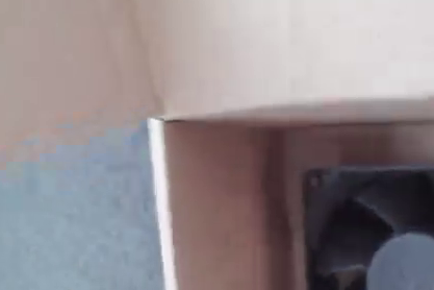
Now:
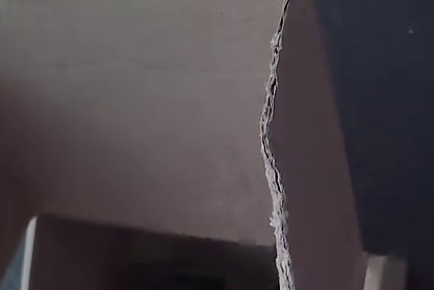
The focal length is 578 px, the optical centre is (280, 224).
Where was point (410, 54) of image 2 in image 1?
out of view
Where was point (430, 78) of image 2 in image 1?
out of view
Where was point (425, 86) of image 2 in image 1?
out of view
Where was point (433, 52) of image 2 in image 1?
out of view
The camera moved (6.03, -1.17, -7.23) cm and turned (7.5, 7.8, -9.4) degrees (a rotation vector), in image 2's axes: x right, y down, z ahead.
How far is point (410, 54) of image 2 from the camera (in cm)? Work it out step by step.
Match in image 1: out of view, so can't triangulate
Depth by eye: about 30.2 cm
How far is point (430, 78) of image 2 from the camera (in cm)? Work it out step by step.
Match in image 1: out of view, so can't triangulate
Depth by eye: about 29.7 cm
